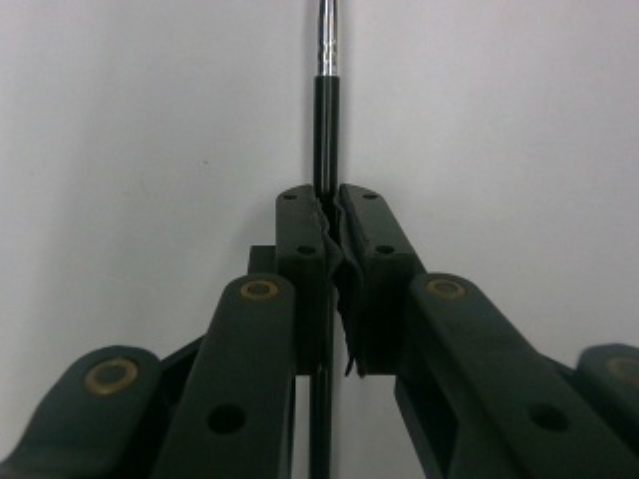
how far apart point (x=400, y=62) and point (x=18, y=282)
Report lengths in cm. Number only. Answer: 11.9
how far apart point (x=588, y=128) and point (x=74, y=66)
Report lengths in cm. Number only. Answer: 13.3
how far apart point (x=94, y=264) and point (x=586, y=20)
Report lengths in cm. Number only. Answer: 14.2
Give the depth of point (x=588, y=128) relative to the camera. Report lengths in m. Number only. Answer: 0.114
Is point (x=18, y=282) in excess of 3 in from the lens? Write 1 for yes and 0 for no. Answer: 1
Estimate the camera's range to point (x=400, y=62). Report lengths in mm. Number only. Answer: 110
